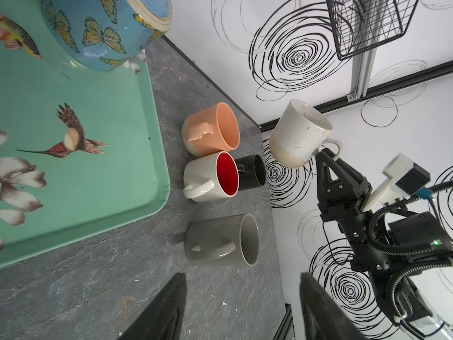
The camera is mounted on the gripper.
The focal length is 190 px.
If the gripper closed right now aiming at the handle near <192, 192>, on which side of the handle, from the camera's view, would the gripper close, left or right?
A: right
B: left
A
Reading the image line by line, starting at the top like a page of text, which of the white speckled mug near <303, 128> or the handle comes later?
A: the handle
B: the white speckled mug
A
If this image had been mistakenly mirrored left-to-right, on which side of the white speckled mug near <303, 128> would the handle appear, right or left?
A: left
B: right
B
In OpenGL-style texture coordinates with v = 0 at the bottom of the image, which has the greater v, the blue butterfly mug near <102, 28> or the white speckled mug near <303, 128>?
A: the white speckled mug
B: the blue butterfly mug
B
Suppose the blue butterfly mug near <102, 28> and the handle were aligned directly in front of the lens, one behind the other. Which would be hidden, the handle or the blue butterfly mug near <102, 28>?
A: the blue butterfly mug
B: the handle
B
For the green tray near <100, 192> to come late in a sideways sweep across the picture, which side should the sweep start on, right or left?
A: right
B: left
A
